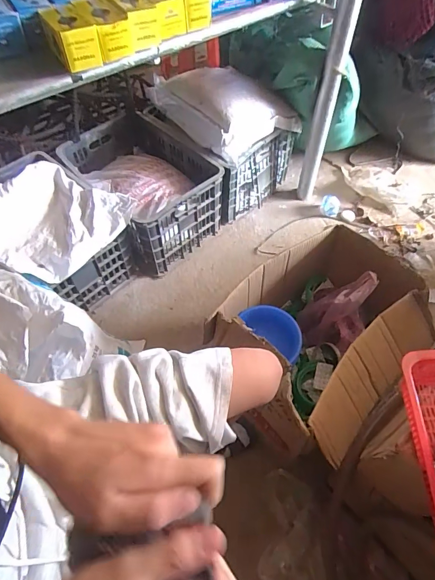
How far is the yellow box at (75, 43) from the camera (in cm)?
76.1
